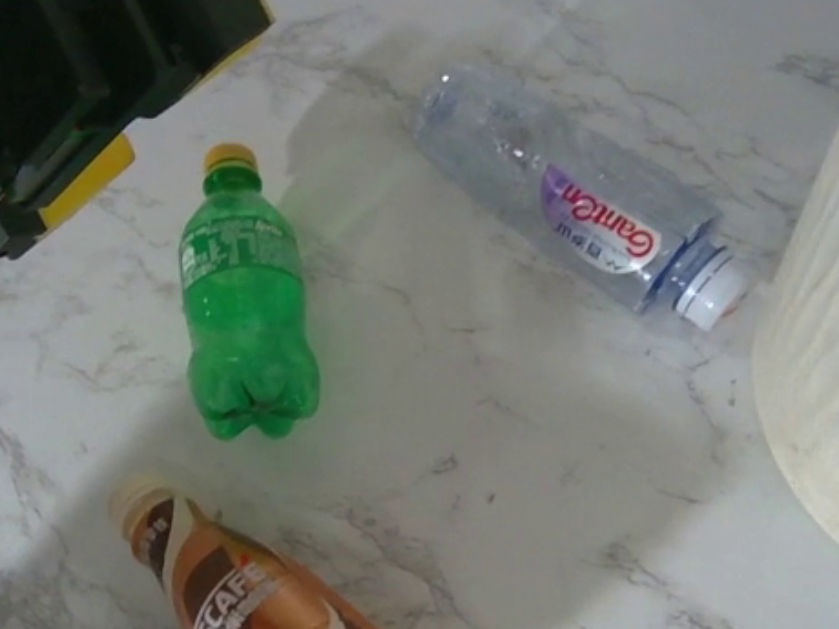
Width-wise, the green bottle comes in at 5.8 centimetres.
